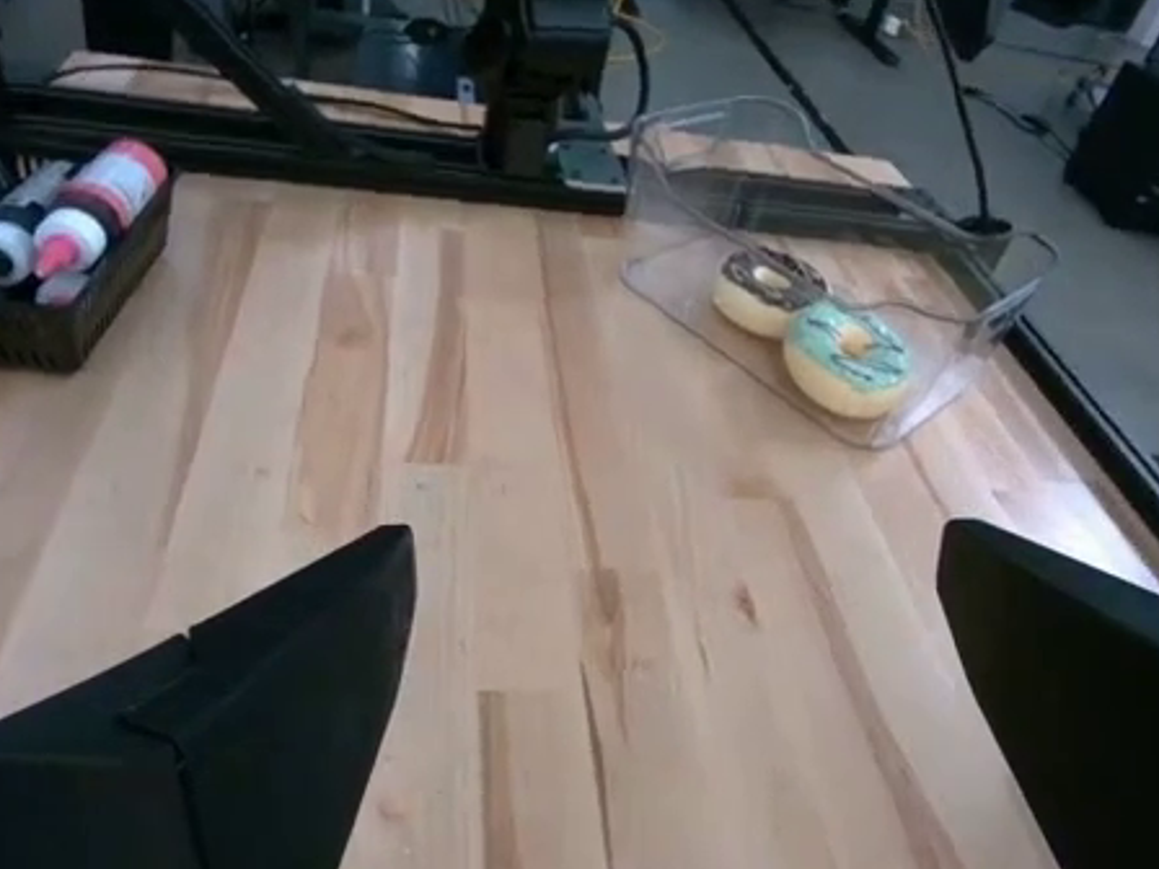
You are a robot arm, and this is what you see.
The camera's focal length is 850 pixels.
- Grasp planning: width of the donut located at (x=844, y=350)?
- Best guess: 8 cm.
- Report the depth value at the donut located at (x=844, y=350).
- It's roughly 52 cm from the lens.
